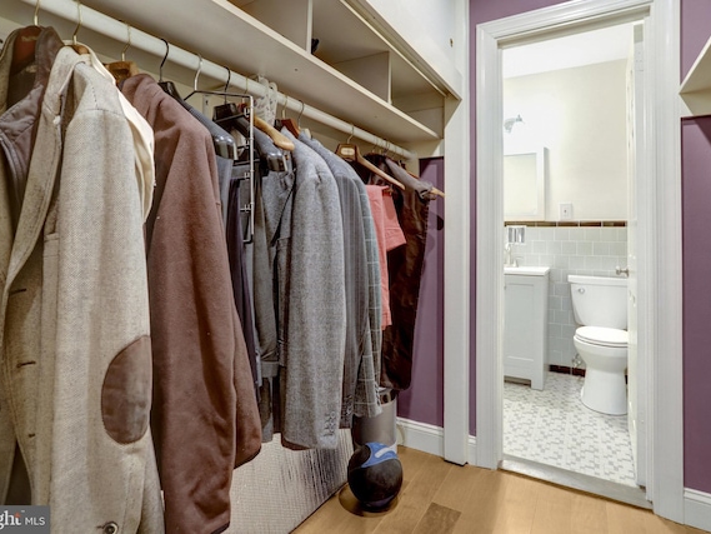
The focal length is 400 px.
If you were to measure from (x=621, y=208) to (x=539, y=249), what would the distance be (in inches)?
26.5

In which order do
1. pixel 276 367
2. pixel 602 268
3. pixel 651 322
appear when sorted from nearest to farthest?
pixel 276 367 < pixel 651 322 < pixel 602 268

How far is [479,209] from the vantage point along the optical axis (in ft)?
6.25

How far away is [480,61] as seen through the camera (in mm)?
1889

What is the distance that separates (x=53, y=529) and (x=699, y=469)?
6.55 ft

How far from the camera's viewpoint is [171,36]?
38.2 inches

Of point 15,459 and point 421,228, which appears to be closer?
point 15,459

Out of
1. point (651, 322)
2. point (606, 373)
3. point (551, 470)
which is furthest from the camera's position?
point (606, 373)

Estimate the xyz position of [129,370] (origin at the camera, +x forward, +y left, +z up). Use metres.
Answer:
(0.54, 0.30, -0.14)

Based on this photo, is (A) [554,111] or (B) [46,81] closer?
(B) [46,81]

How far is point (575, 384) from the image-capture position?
309 centimetres

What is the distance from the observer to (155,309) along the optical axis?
66cm

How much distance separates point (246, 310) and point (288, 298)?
119mm

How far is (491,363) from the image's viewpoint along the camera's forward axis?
1894 mm

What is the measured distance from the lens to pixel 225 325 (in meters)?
0.68

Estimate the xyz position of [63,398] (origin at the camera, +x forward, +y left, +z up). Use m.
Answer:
(0.51, 0.37, -0.17)

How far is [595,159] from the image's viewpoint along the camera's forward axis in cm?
320

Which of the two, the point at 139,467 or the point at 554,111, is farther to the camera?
the point at 554,111

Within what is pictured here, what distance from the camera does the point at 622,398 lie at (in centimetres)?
255

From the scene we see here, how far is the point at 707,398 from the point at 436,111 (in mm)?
1655

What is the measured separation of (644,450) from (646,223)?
95 centimetres

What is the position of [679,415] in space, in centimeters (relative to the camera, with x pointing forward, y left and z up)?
(151, -125, -57)

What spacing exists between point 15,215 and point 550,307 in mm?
3488
